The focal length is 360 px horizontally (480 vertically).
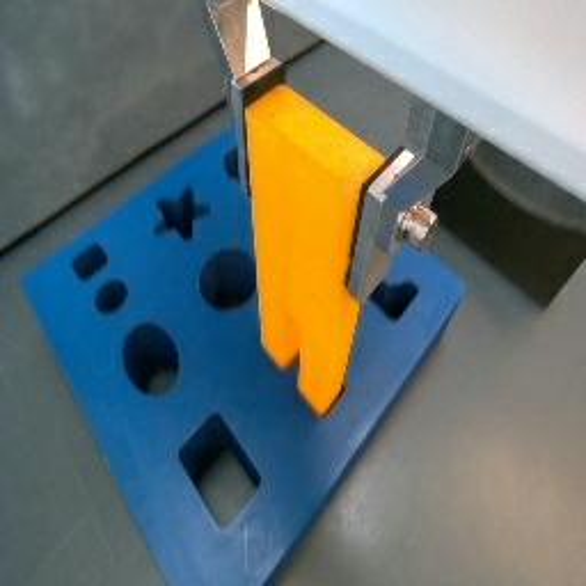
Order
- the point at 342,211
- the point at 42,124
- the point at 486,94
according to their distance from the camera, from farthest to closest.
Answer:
1. the point at 42,124
2. the point at 342,211
3. the point at 486,94

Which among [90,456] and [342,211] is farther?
[90,456]

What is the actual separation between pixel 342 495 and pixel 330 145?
18.0 centimetres

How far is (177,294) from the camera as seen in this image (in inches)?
9.74

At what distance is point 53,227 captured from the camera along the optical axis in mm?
349

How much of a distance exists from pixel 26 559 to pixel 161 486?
0.108m

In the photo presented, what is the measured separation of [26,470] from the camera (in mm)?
243

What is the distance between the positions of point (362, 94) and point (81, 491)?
422 millimetres

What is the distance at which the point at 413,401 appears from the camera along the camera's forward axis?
0.861ft

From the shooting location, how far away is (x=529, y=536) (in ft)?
0.727

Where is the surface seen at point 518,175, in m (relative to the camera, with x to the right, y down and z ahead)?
(0.229, -0.089, 0.350)

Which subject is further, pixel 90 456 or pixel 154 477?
pixel 90 456

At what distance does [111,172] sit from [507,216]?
1.240ft

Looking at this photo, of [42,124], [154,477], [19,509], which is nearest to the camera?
[154,477]

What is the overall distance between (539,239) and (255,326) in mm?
226

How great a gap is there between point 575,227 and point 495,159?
0.418 ft

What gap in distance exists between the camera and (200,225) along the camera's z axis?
0.275 metres

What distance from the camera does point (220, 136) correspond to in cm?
32.2

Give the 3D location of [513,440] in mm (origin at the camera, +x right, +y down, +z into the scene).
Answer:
(159, 76, 248)

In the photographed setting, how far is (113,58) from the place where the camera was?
370 mm

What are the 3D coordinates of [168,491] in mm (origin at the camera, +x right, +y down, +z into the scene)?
(-63, 78, 190)

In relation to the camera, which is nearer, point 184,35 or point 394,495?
point 394,495

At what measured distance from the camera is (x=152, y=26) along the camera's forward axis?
387mm
